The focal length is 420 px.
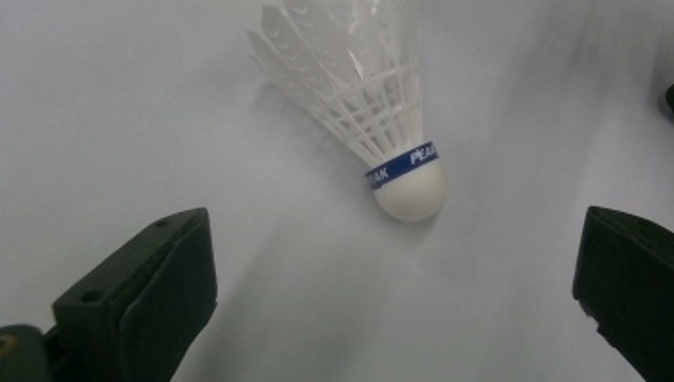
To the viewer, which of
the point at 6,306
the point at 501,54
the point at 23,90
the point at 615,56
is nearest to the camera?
the point at 6,306

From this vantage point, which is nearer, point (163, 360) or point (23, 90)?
point (163, 360)

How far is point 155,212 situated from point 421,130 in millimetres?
91

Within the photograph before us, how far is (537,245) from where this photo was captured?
16.1cm

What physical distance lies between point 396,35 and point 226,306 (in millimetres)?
99

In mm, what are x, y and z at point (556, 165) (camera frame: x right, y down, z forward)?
(99, -12, 182)

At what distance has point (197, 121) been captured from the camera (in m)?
0.153

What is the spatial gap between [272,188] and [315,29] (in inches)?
2.16

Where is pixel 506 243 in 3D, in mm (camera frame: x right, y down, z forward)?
(66, 21, 158)

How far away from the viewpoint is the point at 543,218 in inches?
6.60

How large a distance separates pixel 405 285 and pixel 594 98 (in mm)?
150

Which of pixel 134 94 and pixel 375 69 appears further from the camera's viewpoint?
pixel 134 94

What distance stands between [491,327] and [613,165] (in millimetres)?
108

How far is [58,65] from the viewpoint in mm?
151

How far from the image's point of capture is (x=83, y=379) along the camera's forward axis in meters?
0.061

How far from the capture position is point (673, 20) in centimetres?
25.4

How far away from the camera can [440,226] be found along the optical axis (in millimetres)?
155

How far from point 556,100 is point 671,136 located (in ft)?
0.222

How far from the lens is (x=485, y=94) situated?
0.627ft

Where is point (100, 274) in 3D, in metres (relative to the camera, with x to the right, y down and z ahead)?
(-0.038, 0.013, 0.067)

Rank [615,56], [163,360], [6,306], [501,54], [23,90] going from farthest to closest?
[615,56] → [501,54] → [23,90] → [6,306] → [163,360]

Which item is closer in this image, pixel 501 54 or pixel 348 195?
pixel 348 195

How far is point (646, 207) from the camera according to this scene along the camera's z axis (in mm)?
183
